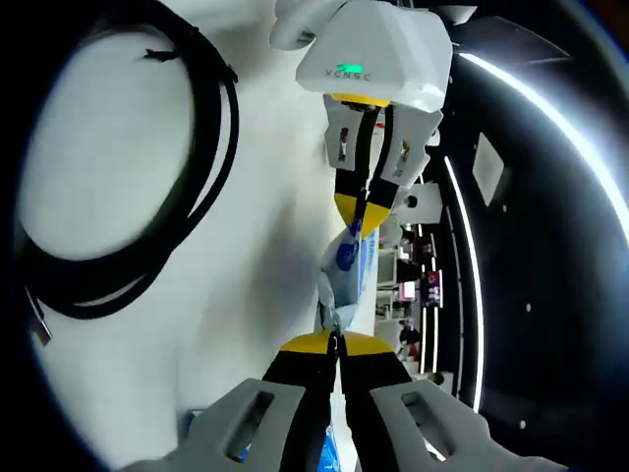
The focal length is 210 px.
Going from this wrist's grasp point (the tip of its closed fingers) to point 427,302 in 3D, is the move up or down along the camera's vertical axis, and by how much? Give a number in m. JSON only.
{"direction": "down", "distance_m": 1.060}

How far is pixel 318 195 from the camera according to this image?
264 millimetres

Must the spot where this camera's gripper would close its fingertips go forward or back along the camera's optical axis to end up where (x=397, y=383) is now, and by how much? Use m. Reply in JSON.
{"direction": "back", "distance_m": 0.070}

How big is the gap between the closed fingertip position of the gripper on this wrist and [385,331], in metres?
2.974

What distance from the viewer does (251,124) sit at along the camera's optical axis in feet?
0.424

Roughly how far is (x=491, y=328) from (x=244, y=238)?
4.449 meters

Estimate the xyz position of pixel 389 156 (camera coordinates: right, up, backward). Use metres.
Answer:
(0.041, 0.061, -0.143)

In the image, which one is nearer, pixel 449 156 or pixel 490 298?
pixel 490 298

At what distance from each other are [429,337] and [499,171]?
402.5cm

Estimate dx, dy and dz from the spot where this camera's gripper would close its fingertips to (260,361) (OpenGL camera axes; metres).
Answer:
(-0.068, -0.039, -0.006)

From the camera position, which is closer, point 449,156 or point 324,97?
point 324,97

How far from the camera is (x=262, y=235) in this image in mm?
150

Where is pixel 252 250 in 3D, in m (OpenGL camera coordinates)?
(-0.058, -0.008, -0.137)

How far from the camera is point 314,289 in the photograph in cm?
24.4

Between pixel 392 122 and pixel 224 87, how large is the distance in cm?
12.0

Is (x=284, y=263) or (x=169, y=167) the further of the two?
(x=284, y=263)

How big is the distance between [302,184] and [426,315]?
5232 mm

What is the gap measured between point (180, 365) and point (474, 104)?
191.69 inches

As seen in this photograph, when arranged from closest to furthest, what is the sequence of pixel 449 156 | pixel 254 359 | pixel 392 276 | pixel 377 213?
pixel 254 359, pixel 377 213, pixel 392 276, pixel 449 156

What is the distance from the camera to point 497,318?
2.753 m

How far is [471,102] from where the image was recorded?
9.547 ft

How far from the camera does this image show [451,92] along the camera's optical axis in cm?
348.1

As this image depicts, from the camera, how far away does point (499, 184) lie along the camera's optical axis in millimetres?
2541

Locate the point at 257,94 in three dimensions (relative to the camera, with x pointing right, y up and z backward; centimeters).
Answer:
(-6.3, 11.7, -13.0)

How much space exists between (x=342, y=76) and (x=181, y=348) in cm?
14.1

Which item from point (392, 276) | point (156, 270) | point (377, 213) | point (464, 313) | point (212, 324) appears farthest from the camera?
point (464, 313)

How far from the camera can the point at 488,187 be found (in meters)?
2.892
